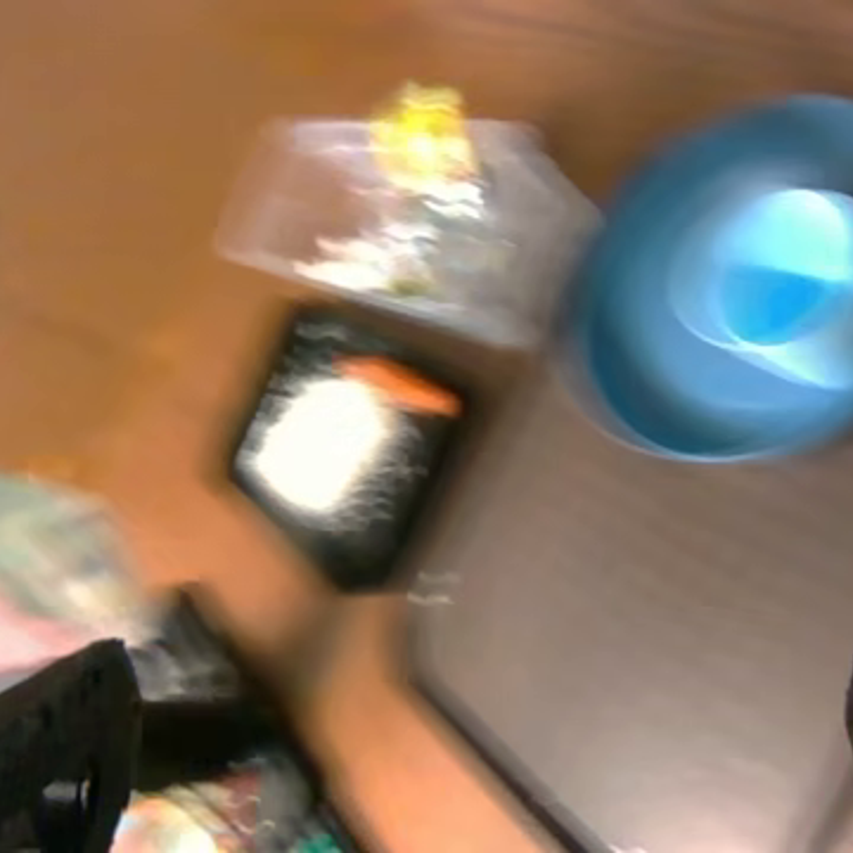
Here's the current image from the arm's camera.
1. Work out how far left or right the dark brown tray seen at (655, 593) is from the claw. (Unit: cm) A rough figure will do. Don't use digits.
Right ten centimetres.
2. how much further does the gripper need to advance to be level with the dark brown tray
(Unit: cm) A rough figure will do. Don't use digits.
Twenty-seven centimetres.
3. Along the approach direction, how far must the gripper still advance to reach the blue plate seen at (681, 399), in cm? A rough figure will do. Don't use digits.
Thirty-four centimetres.
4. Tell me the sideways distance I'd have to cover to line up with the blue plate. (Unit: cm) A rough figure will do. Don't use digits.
Right twelve centimetres.
